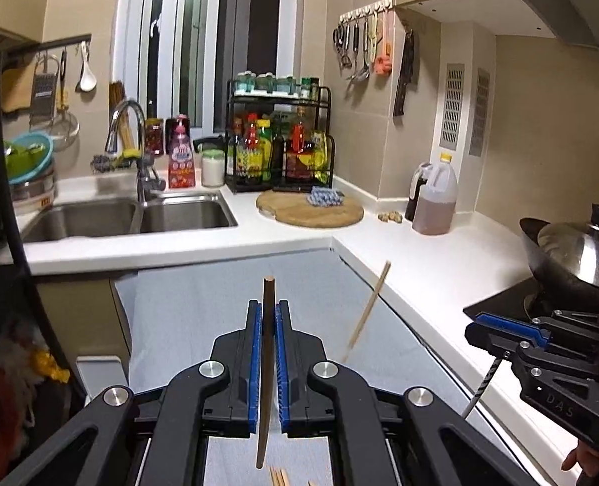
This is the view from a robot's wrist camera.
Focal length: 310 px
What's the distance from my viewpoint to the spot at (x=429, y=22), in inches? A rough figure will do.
30 in
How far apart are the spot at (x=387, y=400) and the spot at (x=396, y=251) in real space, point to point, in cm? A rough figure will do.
75 cm
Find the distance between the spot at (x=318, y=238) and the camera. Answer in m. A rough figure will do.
0.82 m
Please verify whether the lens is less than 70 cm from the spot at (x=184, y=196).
Nope
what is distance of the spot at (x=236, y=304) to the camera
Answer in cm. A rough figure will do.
60 cm
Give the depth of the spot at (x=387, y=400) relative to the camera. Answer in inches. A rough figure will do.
3 in
